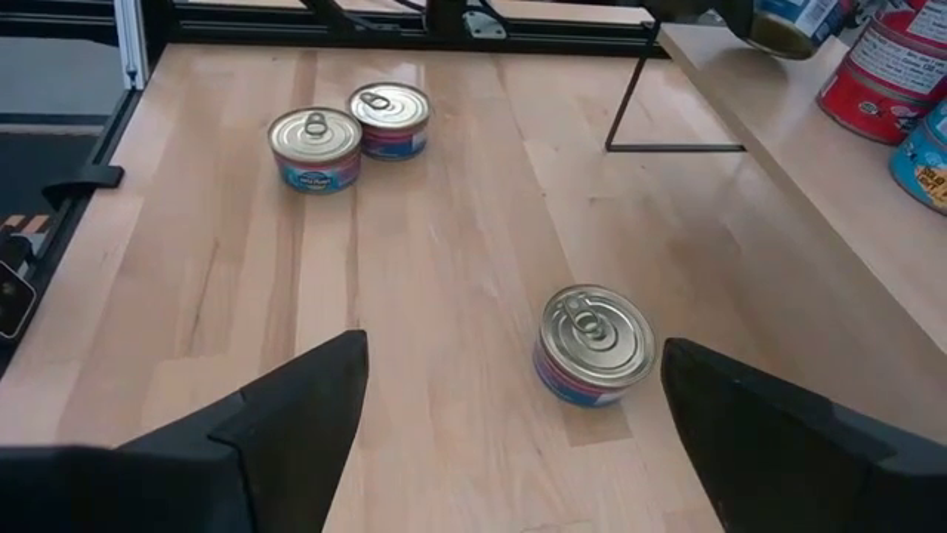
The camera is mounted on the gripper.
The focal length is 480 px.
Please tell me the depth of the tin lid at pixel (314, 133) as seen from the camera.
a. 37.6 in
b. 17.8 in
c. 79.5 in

b.

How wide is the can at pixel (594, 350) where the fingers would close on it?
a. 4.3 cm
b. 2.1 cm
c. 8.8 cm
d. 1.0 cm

c.

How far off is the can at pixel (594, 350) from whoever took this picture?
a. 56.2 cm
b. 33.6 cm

b.

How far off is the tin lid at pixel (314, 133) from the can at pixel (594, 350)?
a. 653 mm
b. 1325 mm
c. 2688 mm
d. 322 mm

d.

